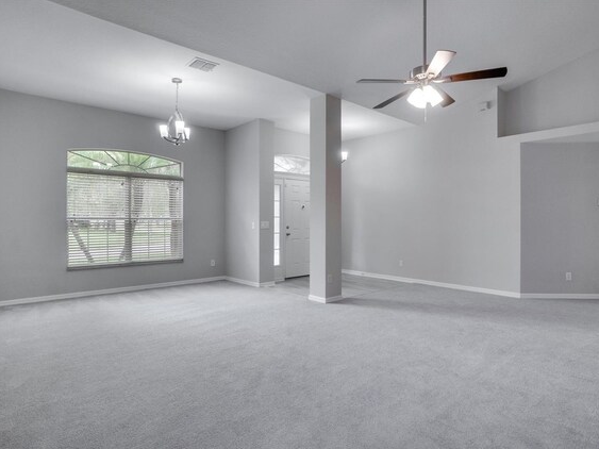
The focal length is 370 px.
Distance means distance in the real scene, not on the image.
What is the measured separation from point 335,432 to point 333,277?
333cm

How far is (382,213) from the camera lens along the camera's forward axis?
299 inches

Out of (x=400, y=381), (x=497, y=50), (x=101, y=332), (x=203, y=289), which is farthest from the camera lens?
(x=203, y=289)

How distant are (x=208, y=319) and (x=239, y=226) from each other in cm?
285

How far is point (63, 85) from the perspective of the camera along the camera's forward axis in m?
5.00

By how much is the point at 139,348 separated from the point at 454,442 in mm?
2784

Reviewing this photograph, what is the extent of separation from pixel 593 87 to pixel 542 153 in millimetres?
1067

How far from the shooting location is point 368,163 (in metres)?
7.84

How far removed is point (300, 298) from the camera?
219 inches

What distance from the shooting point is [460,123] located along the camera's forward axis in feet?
20.6

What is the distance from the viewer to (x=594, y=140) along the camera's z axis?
529cm

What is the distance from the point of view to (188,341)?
3.66 meters

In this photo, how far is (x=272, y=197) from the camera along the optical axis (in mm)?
6787

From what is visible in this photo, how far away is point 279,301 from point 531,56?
16.4 feet

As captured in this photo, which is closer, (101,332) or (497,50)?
(101,332)

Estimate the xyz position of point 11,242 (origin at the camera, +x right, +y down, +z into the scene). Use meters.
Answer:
(-4.01, 0.25, 5.24)

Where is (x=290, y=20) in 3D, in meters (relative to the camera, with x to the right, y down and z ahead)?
(-0.08, -2.03, 3.64)

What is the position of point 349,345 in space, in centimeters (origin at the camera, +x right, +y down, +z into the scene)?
(48, 116, 349)

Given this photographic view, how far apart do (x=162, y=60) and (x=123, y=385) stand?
3413 mm

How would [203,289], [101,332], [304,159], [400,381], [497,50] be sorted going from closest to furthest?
[400,381]
[101,332]
[497,50]
[203,289]
[304,159]

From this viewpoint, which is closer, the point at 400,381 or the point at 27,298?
the point at 400,381

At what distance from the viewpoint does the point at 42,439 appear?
2050 millimetres

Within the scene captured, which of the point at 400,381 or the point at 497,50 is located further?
the point at 497,50
